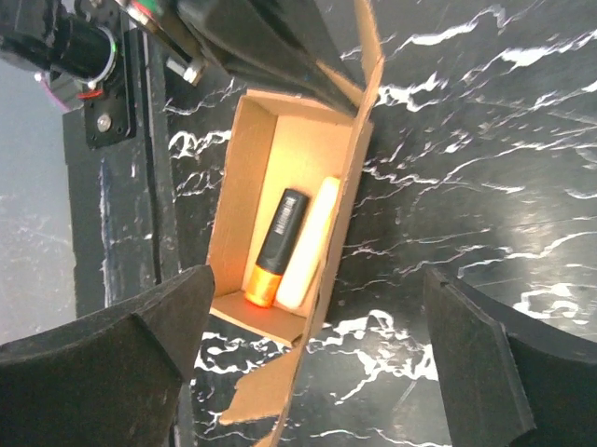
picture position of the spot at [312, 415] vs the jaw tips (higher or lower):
Lower.
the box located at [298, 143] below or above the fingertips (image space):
Above.
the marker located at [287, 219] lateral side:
Left.
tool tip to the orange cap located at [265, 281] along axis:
11 cm.
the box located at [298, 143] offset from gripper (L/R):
2 cm to the left.
